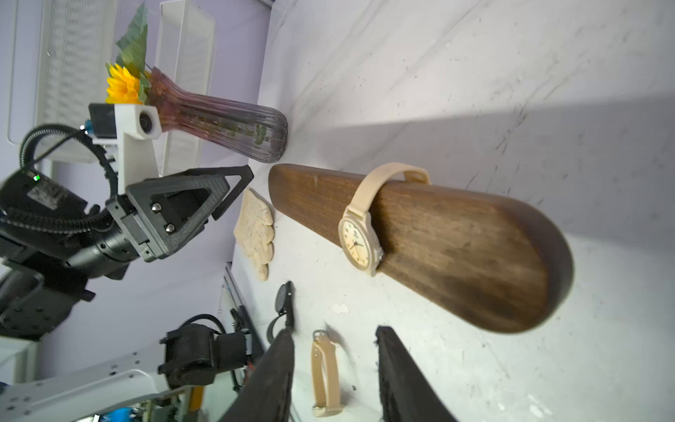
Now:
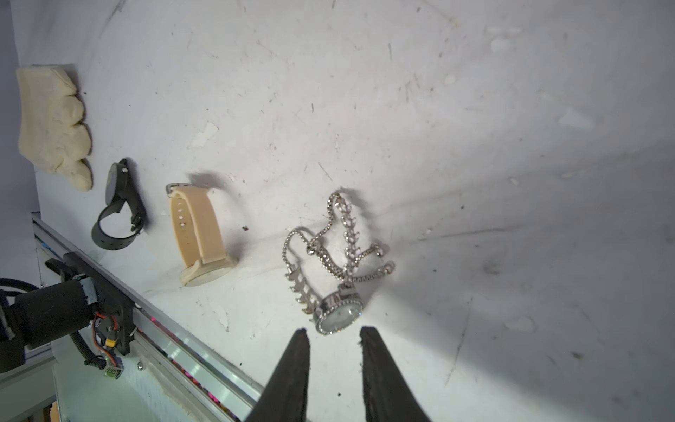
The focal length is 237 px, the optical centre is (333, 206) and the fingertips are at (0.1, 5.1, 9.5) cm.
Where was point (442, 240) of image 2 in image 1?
out of view
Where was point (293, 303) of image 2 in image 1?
out of view
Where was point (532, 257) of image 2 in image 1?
out of view
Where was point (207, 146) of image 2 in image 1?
[341, 316]
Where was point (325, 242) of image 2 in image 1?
out of view
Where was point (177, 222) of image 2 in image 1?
[313, 363]
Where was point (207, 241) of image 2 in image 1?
[331, 395]
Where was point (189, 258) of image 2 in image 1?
[319, 398]
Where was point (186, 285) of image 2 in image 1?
[314, 415]
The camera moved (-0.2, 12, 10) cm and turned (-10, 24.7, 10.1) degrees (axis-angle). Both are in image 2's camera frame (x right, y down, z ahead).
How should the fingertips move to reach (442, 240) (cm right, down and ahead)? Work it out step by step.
Match in image 1: out of view, so can't triangulate
Estimated depth ≈ 10.5 cm
Right of the camera = (x − centre x) × depth ÷ focal length = (442 − 333) × 10.5 ÷ 237 = 4.8 cm
Down from the camera = (y − centre y) × depth ÷ focal length = (240 − 206) × 10.5 ÷ 237 = 1.5 cm
Offset = (right, down, depth) − fingertips = (4.8, 1.5, 10.5) − (0.1, 5.1, 9.5) = (4.7, -3.6, 1.0) cm
Would the fingertips close on that exact spot? no
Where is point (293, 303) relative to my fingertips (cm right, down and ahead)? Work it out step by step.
Match in image 1: out of view, so can't triangulate
Estimated depth ≈ 15.3 cm
Right of the camera ≈ -2.6 cm
Down from the camera ≈ 5.9 cm
Offset = (right, down, depth) − fingertips = (-2.6, 5.9, 15.3) − (0.1, 5.1, 9.5) = (-2.7, 0.8, 5.8) cm
Would the fingertips close on that exact spot? no
